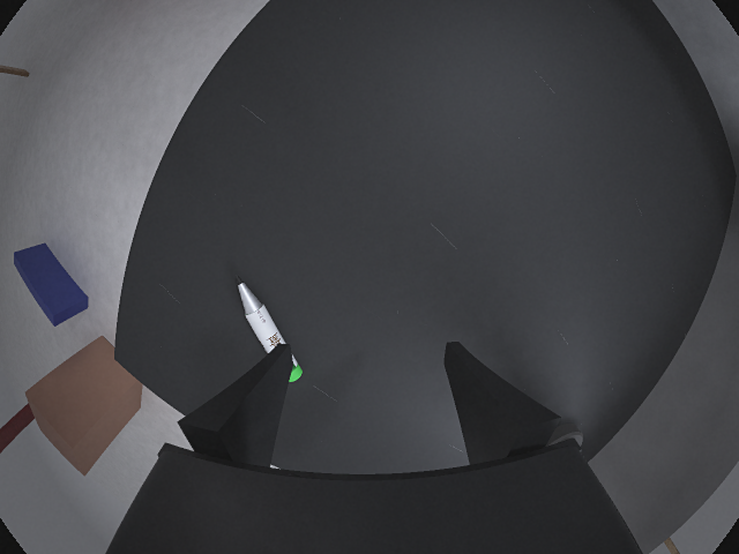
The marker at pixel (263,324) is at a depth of 18 centimetres.
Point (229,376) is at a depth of 21 centimetres.
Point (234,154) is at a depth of 16 centimetres.
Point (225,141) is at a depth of 16 centimetres.
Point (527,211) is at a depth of 18 centimetres.
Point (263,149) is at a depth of 16 centimetres.
